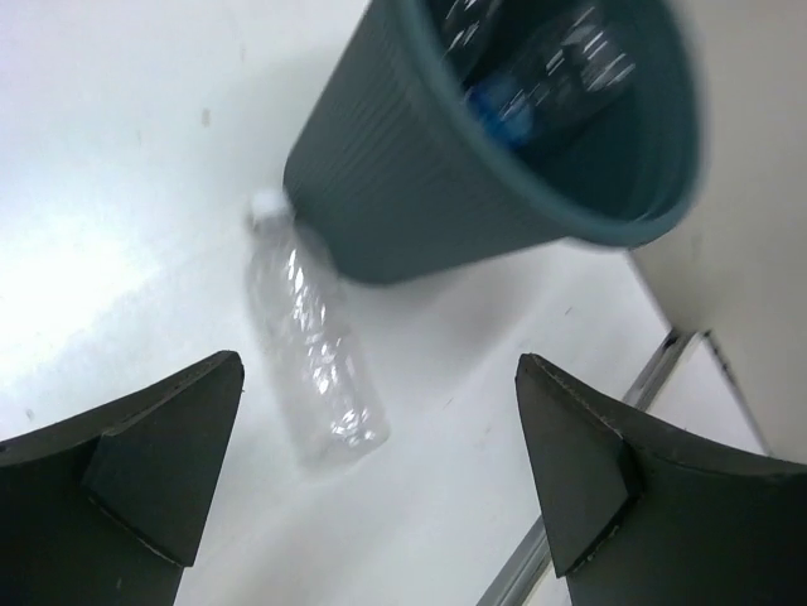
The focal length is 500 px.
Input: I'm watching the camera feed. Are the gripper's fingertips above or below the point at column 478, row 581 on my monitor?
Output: The gripper's fingertips appear above the point at column 478, row 581 in the photo.
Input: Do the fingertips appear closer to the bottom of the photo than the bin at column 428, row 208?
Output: Yes.
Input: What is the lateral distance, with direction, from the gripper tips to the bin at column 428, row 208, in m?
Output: 0.02 m to the right, approximately.
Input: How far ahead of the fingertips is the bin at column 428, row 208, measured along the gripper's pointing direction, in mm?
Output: 132 mm in the pointing direction.
